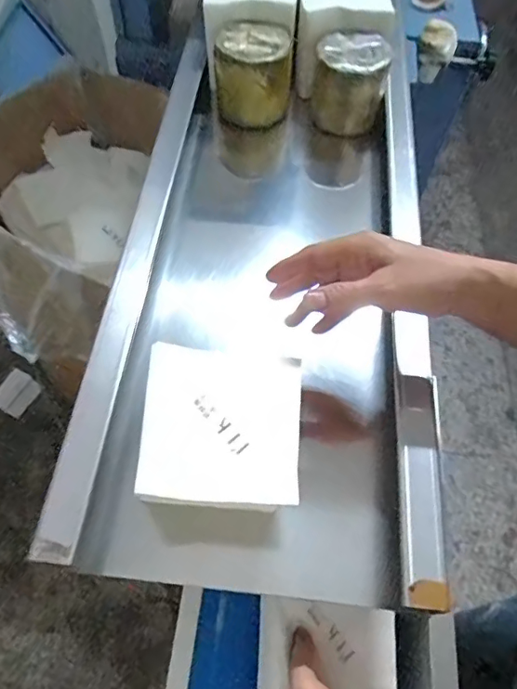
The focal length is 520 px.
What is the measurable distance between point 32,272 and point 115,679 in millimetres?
940

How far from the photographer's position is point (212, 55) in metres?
0.663

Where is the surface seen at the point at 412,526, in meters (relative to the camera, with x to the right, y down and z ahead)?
(0.119, 0.140, 0.402)

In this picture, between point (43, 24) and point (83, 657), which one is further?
point (43, 24)

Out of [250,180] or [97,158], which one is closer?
[250,180]

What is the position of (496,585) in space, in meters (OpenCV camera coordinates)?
(0.582, 0.592, 1.276)

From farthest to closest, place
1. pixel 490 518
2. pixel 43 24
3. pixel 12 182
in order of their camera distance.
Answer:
pixel 43 24 > pixel 490 518 > pixel 12 182

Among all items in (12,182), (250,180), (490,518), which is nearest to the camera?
(250,180)

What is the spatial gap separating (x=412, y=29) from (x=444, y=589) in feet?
3.538

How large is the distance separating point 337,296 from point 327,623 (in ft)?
1.024

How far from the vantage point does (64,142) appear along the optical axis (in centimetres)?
108.4

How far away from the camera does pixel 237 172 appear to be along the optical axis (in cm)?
78.8

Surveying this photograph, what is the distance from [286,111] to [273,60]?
3.51 inches

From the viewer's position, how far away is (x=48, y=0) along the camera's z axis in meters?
1.664

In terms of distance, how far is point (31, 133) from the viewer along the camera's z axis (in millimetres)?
1053

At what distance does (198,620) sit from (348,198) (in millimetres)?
608

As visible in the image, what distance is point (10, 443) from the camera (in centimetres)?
145.0

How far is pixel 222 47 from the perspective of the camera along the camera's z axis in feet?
2.102

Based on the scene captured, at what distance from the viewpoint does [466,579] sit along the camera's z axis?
127.9 cm

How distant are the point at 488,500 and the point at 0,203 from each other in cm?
135.8

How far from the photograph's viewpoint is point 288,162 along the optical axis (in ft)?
2.529

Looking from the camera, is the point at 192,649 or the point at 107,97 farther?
the point at 107,97

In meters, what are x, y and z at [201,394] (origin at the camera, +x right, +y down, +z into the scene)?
(-0.044, 0.038, 0.400)
